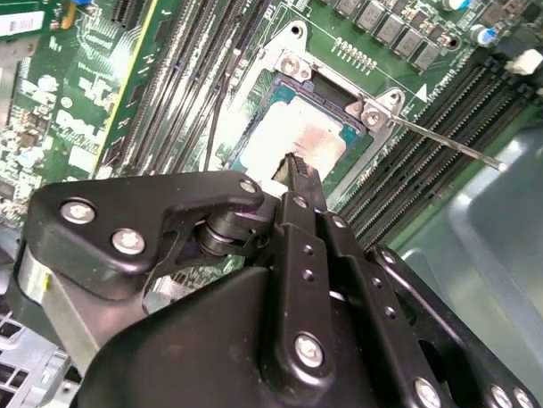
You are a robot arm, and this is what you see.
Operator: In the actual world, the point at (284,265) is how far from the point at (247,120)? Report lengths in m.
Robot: about 0.111 metres
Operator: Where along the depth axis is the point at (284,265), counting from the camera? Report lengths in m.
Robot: about 0.084 metres
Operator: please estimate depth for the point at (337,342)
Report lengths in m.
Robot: about 0.079 metres
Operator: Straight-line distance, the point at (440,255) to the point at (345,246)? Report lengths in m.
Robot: about 0.098 metres
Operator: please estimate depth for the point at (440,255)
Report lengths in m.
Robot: about 0.187 metres
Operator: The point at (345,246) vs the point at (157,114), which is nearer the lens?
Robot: the point at (345,246)
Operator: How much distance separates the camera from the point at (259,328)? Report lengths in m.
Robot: about 0.072 metres
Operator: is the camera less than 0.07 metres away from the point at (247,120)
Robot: no
